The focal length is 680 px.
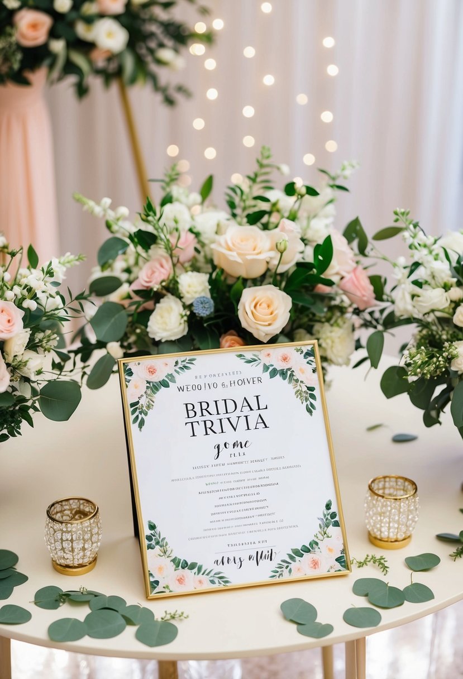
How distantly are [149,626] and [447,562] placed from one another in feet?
1.29

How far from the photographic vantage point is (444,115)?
8.68 ft

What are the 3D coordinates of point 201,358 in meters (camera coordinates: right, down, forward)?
(-0.04, 0.03, 0.90)

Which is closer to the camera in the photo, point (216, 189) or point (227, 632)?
point (227, 632)

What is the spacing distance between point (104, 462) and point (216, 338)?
11.4 inches

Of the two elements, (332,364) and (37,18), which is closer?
(332,364)

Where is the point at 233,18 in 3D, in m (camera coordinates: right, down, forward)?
(0.01, -1.30, 2.75)

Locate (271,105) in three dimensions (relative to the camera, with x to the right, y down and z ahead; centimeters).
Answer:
(16, -96, 281)

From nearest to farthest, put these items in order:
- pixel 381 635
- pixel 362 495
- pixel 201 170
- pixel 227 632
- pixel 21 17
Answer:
pixel 227 632
pixel 362 495
pixel 381 635
pixel 21 17
pixel 201 170

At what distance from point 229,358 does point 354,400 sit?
0.53 meters

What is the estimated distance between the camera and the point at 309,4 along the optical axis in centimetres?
266

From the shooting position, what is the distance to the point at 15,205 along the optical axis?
7.90 ft

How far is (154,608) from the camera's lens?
811 mm

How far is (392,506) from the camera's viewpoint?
0.89m

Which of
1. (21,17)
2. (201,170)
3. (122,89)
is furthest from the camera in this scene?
(201,170)

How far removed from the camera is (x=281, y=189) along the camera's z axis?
111 inches

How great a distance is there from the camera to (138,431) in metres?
0.86

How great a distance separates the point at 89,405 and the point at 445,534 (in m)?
0.72

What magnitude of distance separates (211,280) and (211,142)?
1988mm

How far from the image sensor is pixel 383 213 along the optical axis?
282 cm

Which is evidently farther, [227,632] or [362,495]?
[362,495]

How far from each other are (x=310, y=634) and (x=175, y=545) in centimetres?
19

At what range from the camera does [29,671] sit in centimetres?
155
